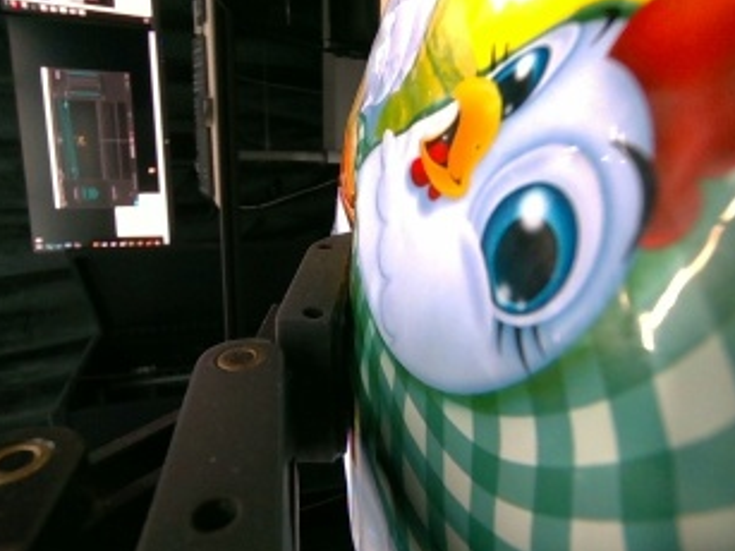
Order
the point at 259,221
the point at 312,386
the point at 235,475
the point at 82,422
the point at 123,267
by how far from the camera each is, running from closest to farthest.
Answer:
the point at 235,475
the point at 312,386
the point at 82,422
the point at 123,267
the point at 259,221

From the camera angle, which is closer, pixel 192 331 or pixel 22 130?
pixel 22 130

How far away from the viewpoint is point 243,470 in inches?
2.67

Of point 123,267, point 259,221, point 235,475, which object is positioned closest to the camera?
point 235,475

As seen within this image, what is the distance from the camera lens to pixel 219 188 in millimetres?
1191

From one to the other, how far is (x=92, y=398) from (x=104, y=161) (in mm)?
701

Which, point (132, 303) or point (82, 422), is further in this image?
point (132, 303)

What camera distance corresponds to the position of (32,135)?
5.046 feet

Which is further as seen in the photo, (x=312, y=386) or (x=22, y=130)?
(x=22, y=130)

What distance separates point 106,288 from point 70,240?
22.5 cm

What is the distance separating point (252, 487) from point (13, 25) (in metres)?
1.83

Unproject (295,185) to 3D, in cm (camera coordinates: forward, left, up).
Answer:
(194.8, 25.8, 33.0)

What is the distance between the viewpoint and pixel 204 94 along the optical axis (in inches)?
56.96

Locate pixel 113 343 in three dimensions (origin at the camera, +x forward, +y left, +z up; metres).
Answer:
(1.907, 0.883, -0.240)

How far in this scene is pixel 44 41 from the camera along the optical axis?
59.27 inches

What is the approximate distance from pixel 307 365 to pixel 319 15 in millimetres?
1472

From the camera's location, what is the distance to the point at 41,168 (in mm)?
1554

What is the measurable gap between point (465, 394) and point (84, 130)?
175.9 cm

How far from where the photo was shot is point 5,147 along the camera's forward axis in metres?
1.91

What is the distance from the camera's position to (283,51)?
190.9cm

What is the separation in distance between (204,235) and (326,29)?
2.754ft

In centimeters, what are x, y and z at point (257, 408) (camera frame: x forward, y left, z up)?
(7.9, 1.6, -2.0)

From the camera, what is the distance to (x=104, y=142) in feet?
5.20
